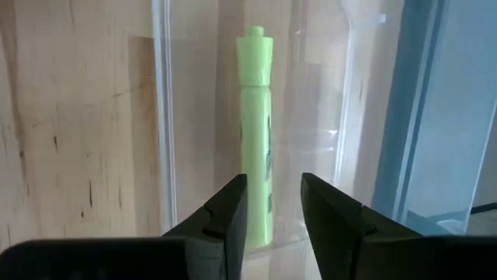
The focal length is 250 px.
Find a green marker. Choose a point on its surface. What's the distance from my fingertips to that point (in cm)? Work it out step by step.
Where the fingertips would meet: at (278, 183), depth ≈ 10.9 cm
Green marker: at (254, 45), depth ≈ 12.8 cm
Ahead = object depth − fingertip depth = 12.8 − 10.9 = 1.9 cm
Right of the fingertips ≈ -1.0 cm
Down from the fingertips ≈ -6.7 cm
Straight-line distance = √(ahead² + right² + down²) = √(1.9² + (-1.0)² + (-6.7)²) = 7.0 cm
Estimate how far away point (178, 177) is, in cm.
14.2
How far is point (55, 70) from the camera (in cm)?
10.9
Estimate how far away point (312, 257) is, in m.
0.20
